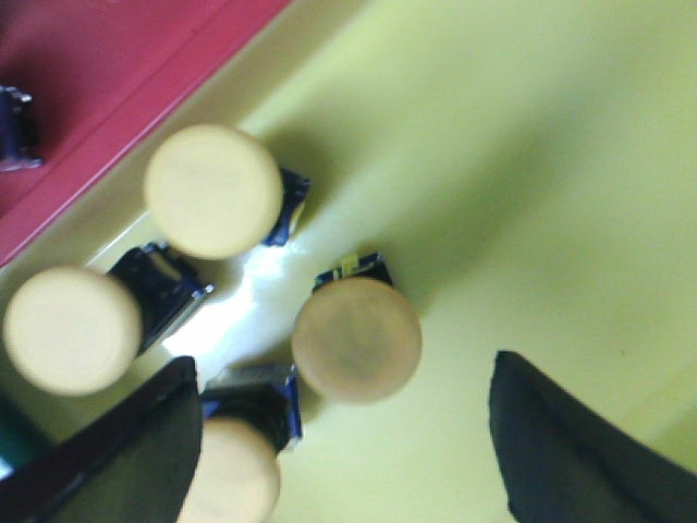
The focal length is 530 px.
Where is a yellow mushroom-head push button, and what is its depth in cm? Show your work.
Location: (214, 184)
Opposite edges: (184, 130), (244, 250)
Span in pixels = sqrt((244 - 184)^2 + (250 - 130)^2) = 134 px
Actual span: about 3.8 cm
Depth = focal length * actual span / span in pixels = 530 * 3.8 / 134 = 15.0 cm
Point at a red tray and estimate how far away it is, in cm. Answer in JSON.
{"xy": [105, 65], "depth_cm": 22.6}
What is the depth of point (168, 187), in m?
0.155
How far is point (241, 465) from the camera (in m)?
0.162
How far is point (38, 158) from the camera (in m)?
0.224
